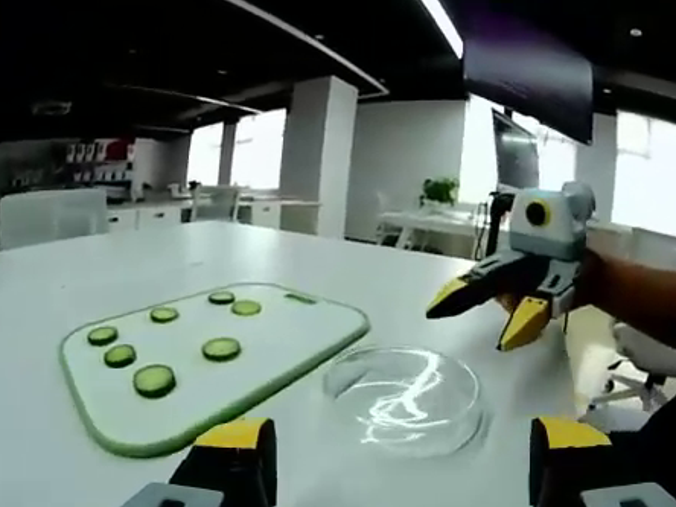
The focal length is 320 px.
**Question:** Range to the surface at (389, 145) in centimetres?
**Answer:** 517

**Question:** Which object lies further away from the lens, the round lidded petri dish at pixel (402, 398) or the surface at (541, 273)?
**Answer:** surface at (541, 273)

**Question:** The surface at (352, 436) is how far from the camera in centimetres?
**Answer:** 16

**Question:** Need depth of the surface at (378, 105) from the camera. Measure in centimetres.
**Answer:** 522

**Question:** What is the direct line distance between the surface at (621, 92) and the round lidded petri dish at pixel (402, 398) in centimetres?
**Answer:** 492

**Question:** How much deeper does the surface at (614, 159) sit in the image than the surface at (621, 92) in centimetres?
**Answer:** 57

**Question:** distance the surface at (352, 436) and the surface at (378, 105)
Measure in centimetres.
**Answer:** 576

